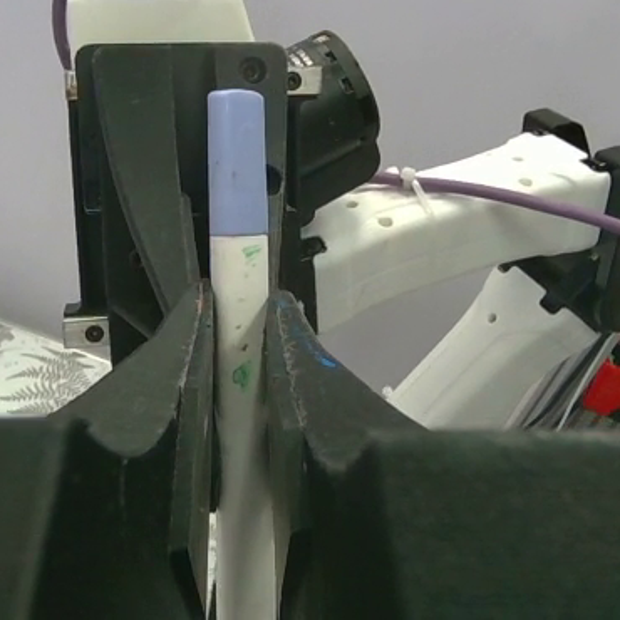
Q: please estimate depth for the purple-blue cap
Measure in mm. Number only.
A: 137
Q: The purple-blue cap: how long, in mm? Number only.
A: 31
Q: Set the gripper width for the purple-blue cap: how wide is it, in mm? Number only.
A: 12
